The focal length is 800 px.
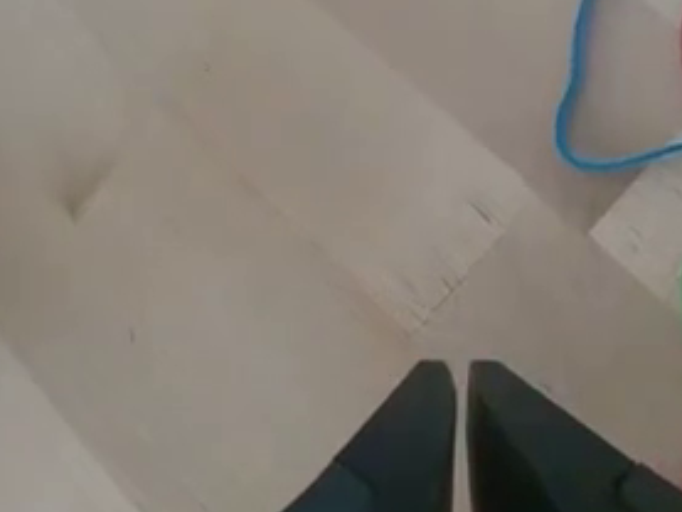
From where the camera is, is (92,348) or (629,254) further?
(92,348)

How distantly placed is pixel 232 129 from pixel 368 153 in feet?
0.132

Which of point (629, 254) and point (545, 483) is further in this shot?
point (629, 254)

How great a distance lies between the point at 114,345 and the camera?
23.3 centimetres

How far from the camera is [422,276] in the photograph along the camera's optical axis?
0.635 feet

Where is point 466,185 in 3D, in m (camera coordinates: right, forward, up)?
(0.030, 0.189, 0.017)

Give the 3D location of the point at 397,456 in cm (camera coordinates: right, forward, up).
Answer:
(0.5, 7.5, -1.9)

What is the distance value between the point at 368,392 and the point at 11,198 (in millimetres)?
130

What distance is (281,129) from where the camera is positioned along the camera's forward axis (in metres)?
0.211

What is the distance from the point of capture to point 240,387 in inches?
8.46

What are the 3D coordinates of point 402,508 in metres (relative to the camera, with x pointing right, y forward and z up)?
(0.005, 0.065, -0.021)

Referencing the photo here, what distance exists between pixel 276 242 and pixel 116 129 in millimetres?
62

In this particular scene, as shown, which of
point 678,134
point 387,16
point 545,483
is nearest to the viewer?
point 545,483

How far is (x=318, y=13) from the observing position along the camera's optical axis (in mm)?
207

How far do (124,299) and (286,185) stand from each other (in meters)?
0.061

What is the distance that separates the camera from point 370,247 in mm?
200

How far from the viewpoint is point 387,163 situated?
19.8 cm

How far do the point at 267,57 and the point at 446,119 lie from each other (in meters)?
0.053

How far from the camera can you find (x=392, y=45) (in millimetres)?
198

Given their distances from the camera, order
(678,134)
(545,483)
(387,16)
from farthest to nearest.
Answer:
(387,16) → (678,134) → (545,483)

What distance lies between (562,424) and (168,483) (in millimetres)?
165

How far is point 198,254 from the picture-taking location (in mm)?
221

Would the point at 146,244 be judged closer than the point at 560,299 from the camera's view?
No
